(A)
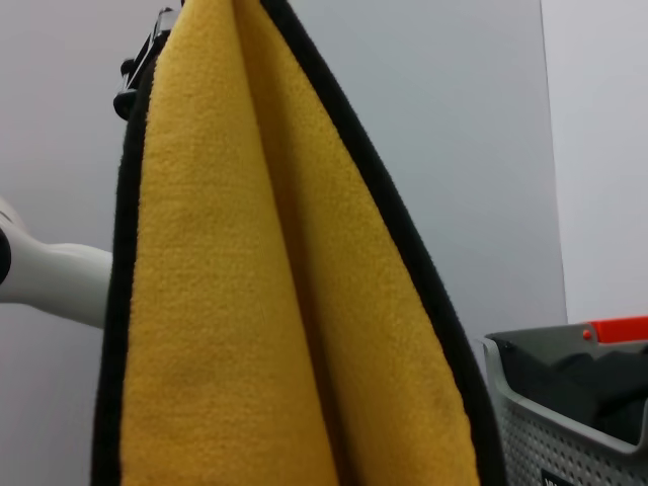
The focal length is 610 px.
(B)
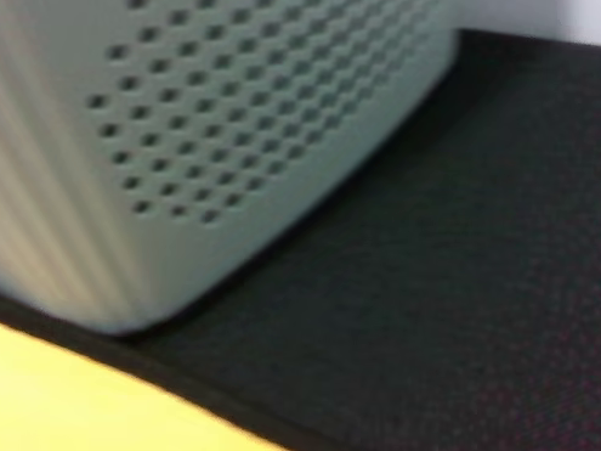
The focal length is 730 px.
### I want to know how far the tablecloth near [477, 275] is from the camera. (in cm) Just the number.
25.6

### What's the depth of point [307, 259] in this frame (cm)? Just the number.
27.9

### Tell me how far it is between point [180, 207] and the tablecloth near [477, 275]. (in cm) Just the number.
10.4

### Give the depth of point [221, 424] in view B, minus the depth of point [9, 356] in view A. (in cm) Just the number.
-43.3

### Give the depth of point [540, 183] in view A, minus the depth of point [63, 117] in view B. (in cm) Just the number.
62.5

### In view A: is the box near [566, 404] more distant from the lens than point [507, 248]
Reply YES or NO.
NO

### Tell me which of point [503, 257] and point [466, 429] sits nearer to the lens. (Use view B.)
point [466, 429]

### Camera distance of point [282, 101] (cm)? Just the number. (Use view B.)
24.9

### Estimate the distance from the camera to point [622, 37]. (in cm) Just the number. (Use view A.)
71.9

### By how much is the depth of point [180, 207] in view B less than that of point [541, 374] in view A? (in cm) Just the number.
25.7

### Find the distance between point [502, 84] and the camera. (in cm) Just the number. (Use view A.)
81.0

